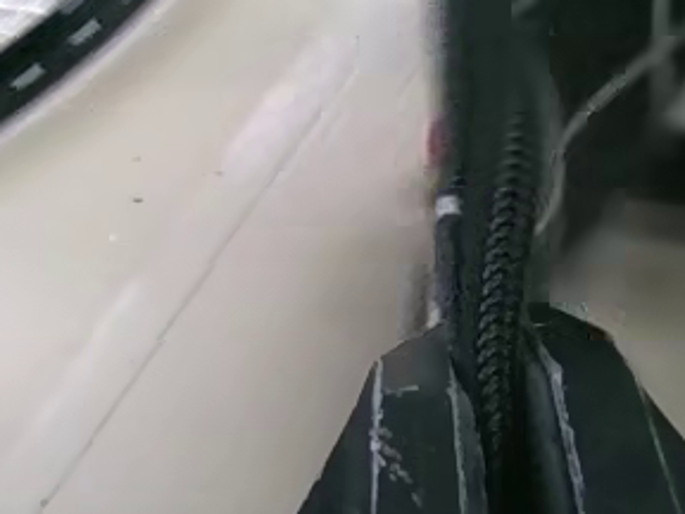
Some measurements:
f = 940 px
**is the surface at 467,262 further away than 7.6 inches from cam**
no

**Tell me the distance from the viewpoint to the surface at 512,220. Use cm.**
Along the camera's viewing axis, the surface at 512,220 is 8.2 centimeters out.

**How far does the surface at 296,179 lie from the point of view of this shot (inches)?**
The distance between the lens and the surface at 296,179 is 10.5 inches.

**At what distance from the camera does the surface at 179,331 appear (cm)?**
The depth of the surface at 179,331 is 23.8 centimeters.

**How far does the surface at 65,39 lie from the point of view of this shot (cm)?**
The camera sees the surface at 65,39 at a depth of 34.6 centimeters.

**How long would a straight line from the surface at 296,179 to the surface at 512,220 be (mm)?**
The 3D distance between the surface at 296,179 and the surface at 512,220 comes to 187 millimeters.

